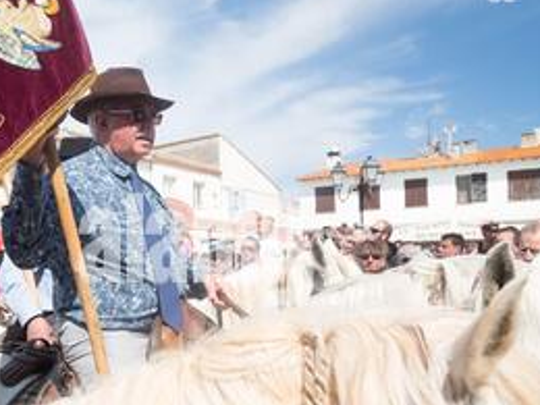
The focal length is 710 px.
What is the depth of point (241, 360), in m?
1.216
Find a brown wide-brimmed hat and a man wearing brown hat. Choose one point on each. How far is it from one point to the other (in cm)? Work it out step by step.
Brown wide-brimmed hat: pixel (117, 92), depth ≈ 237.3 cm
Man wearing brown hat: pixel (106, 229), depth ≈ 228.8 cm
Gap in the image plane ≈ 46.4 cm
Depth gap = 237.3 - 228.8 = 8.5 cm
Straight-line distance = √(gap in the image plane² + depth gap²) = √(46.4² + 8.5²) = 47.2 cm
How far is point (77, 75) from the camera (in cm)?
193.7
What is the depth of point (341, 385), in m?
1.152
